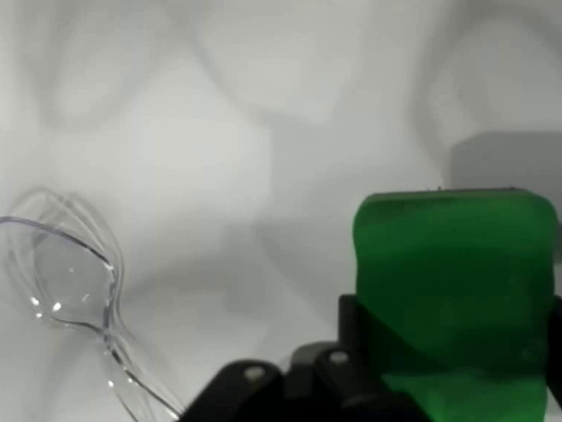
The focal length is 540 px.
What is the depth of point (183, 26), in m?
0.243
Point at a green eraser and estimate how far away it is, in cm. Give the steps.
Pixel: (455, 245)
Endpoints: (370, 314), (547, 319)
Apparent span = √((547 - 370)² + (319 - 314)²) = 177 px
Actual span ≈ 4.9 cm
Depth = focal length × actual span / apparent span = 540 × 4.9 / 177 = 14.9 cm
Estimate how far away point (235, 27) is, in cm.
23.6
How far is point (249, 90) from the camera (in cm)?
23.8
